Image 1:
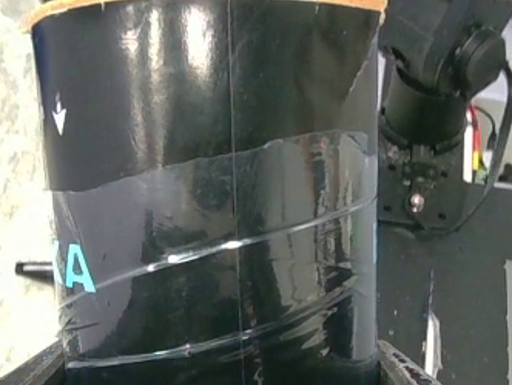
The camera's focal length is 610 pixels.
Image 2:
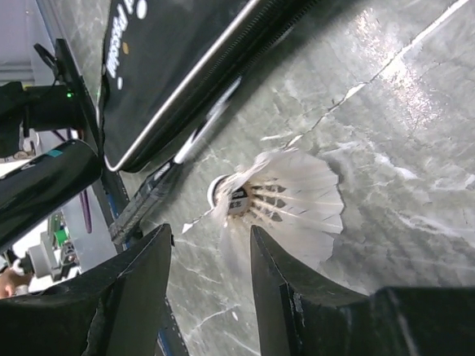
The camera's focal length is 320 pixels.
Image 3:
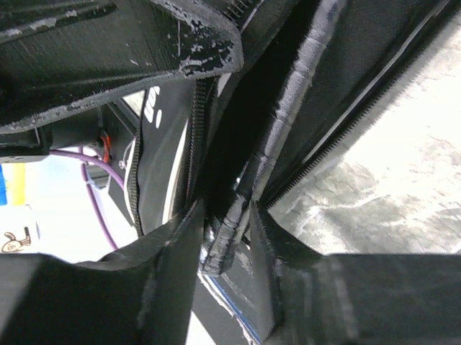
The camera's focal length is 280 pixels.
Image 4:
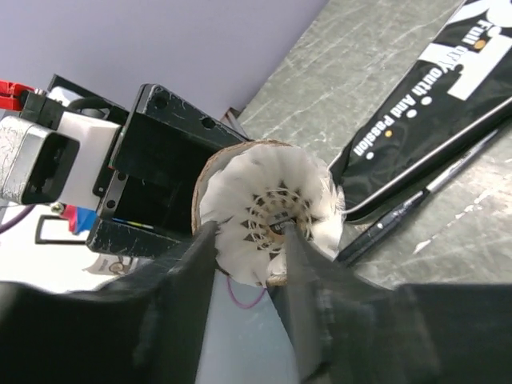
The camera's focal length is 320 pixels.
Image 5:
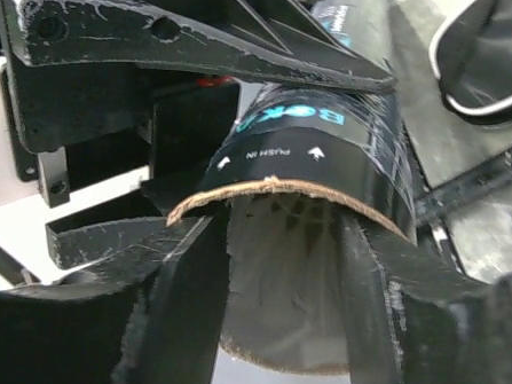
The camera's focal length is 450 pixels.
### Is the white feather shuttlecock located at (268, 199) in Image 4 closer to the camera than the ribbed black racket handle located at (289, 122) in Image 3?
nope

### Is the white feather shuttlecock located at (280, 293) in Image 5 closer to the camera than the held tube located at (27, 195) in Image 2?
yep

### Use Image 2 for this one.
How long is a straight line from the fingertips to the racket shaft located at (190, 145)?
9.9 centimetres

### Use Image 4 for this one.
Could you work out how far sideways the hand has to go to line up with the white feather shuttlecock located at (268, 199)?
right by 0.8 centimetres

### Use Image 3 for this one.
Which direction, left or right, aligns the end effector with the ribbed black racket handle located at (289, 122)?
right

